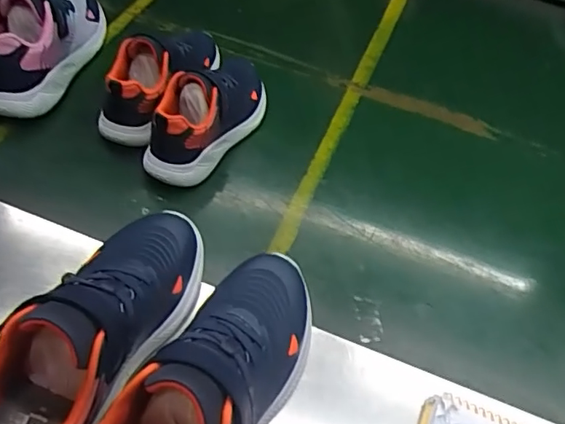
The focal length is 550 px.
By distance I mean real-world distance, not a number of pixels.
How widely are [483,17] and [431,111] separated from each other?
14.43 inches

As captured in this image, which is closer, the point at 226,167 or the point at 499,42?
the point at 226,167

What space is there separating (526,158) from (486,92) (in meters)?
0.428

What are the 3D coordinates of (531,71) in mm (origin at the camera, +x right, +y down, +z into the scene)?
(464, -262, 1021)

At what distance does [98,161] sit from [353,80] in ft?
1.167

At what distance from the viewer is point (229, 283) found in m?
0.453

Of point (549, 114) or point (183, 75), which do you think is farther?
point (549, 114)

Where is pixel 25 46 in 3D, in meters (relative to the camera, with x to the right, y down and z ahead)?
(-0.278, -0.179, 0.594)

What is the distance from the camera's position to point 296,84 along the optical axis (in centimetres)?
75.6

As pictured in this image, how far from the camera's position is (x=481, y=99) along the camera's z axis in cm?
109.5

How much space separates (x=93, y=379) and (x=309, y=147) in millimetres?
409

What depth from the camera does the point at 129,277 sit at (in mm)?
427

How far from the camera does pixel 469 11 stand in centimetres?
100.5

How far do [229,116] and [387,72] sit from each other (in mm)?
617

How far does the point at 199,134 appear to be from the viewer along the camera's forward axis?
58.1cm

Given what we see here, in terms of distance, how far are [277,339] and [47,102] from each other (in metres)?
0.414

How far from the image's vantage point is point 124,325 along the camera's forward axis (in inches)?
15.20

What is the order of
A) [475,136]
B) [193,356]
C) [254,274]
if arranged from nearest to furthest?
[193,356] < [254,274] < [475,136]

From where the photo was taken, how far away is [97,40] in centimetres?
72.9

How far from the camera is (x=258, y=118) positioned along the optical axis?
0.672m

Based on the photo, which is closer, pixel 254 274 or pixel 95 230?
pixel 254 274

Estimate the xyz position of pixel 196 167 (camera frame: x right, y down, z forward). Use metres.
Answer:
(-0.094, -0.049, 0.603)

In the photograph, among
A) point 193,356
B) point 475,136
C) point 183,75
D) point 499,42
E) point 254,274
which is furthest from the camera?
point 499,42
